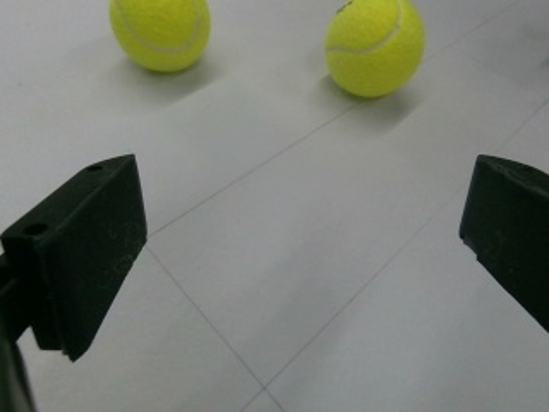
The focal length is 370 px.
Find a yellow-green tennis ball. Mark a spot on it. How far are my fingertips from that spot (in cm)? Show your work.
Where the fingertips would meet: pixel (296, 190), depth ≈ 10.8 cm
Yellow-green tennis ball: pixel (162, 28), depth ≈ 22.8 cm
Ahead = object depth − fingertip depth = 22.8 − 10.8 = 12.0 cm
Right of the fingertips ≈ -7.7 cm
Down from the fingertips ≈ -10.5 cm
Total distance = √(ahead² + right² + down²) = √(12.0² + (-7.7)² + (-10.5)²) = 17.7 cm
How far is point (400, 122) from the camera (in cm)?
26.1
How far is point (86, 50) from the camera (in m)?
0.285
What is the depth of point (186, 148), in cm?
23.1
